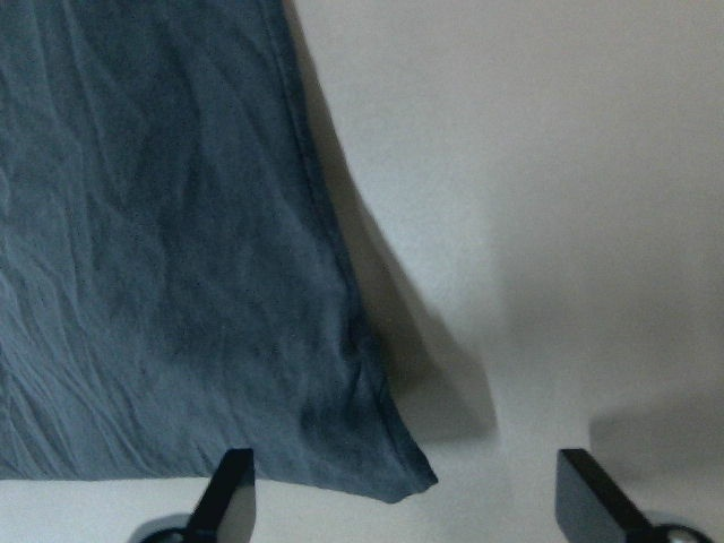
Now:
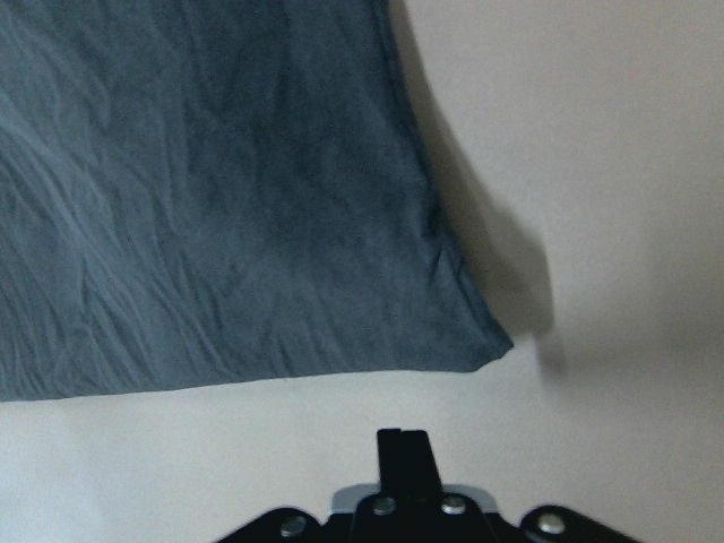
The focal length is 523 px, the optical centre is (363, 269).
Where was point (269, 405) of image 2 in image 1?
hidden
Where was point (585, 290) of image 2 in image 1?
[527, 404]
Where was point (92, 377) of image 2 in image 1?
[11, 460]
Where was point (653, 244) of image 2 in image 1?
[596, 361]
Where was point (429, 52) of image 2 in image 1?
[348, 144]
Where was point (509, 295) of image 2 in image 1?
[447, 404]
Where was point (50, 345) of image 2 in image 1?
out of view
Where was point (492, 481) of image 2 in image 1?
out of view
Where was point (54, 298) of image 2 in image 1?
out of view
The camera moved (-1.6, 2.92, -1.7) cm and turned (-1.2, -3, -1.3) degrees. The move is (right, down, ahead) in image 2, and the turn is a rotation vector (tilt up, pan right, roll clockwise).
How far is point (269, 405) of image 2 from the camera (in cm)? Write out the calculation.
In image 1: hidden, so can't triangulate
Depth ≈ 24.6 cm
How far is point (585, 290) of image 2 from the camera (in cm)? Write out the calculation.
In image 1: (527, 404)
Lens distortion: small
Without the rotation = (527, 404) rotated by (1.2, 3, 1.3) degrees = (554, 399)
Disparity in y = 399 - 290 = 109 px
Pixels from centre = 399 - 269 = 130 px
Depth = (focal length · move down - pixels from centre · move ahead) / disparity = (523 · 2.92 - 130 · (-1.7)) / 109 = (1527.16 - (-221)) / 109 = 1748.16 / 109 = 16.0 cm
